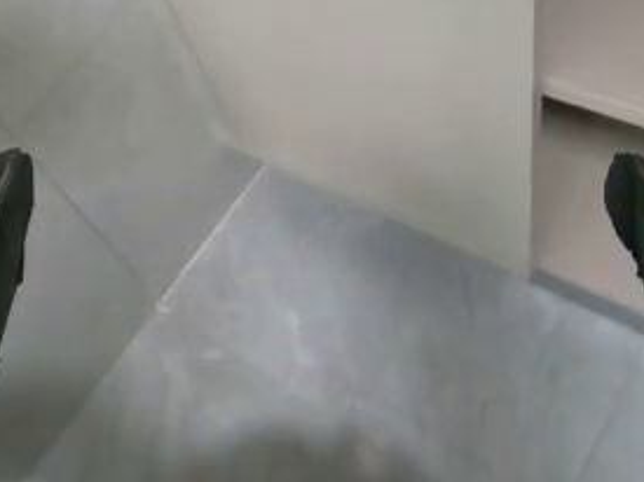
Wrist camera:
Hey, which is nearer the camera, the spot at pixel 485,228 or the spot at pixel 249,223? Answer in JSON. -> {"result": "spot at pixel 485,228"}
Does the spot at pixel 57,326 lie beyond 390 mm of the camera? Answer in JSON. -> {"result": true}
I want to know how far the spot at pixel 188,326 is from the camera. Report lengths in millimeters. Answer in JSON. -> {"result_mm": 1050}
How far does the spot at pixel 352,52 lie from the point of view of this shot, in millimeters? Answer in JSON. -> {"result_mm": 629}
Depth-wise, which is further back, the spot at pixel 289,265 or the spot at pixel 3,85? Answer in JSON. -> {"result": "spot at pixel 289,265"}
need distance the spot at pixel 352,52 to the spot at pixel 289,265
Report lengths in millimeters. Answer in JSON. -> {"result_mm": 468}
